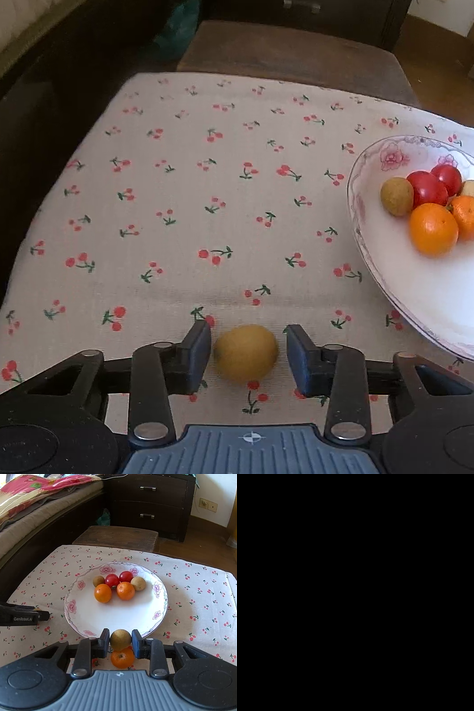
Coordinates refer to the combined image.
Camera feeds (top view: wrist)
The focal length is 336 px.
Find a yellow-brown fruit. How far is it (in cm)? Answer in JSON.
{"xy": [246, 353], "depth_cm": 14.3}
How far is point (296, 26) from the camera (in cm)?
72.9
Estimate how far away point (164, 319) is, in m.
0.174
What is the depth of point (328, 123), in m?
0.284
